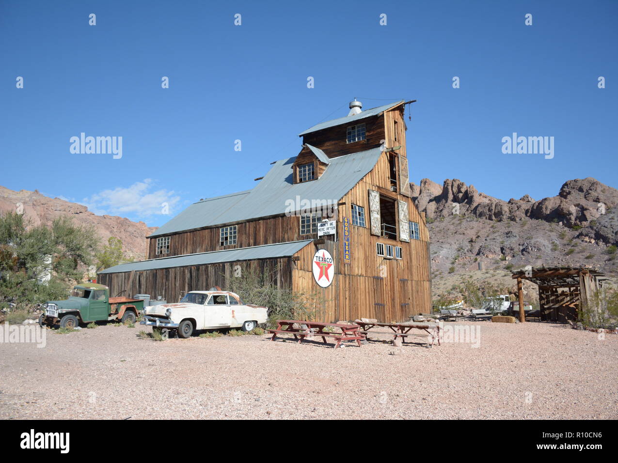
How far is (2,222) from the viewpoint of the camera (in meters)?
22.4

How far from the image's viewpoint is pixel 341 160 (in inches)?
1202

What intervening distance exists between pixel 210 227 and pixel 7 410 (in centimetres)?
2418

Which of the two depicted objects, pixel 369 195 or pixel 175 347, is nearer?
pixel 175 347

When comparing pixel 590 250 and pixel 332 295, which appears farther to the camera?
pixel 590 250

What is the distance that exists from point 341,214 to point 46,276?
1623 cm

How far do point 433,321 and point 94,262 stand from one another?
3379cm

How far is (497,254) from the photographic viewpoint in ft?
242

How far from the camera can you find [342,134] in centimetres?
3171

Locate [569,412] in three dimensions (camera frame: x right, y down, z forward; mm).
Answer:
(3817, 2654, 6446)

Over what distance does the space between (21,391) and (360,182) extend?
20473 millimetres

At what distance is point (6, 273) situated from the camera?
2170 cm

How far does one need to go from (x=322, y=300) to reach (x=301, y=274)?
1.88 meters

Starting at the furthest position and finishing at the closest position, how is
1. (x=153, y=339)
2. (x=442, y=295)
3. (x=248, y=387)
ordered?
(x=442, y=295)
(x=153, y=339)
(x=248, y=387)

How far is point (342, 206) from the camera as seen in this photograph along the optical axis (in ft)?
77.7

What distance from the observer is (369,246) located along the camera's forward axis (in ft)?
84.2

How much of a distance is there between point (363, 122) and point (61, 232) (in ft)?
66.8

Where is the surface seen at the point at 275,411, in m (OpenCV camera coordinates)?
(-0.49, 2.60, 6.38)

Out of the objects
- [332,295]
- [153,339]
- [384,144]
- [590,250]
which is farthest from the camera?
[590,250]

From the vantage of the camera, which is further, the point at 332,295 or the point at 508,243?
the point at 508,243

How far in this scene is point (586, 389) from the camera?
319 inches

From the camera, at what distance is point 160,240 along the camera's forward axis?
33.6 meters

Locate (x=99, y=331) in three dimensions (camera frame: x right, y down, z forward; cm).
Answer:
(-844, 402, 1778)
